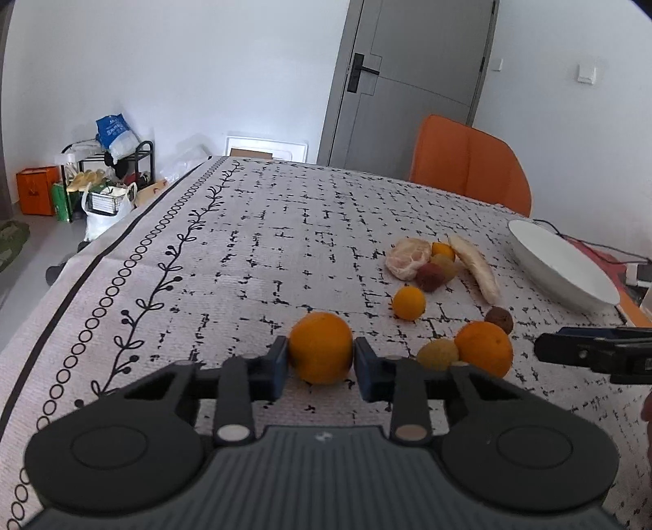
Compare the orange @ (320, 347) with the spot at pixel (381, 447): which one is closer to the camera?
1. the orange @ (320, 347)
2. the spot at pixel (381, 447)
2
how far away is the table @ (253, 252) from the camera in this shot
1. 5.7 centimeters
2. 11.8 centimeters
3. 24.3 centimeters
3
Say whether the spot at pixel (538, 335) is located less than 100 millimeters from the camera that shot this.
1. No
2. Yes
1
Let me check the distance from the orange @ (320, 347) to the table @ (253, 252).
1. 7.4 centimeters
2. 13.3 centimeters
2
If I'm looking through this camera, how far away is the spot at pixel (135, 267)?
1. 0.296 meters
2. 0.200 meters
2
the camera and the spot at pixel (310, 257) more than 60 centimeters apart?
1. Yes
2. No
2
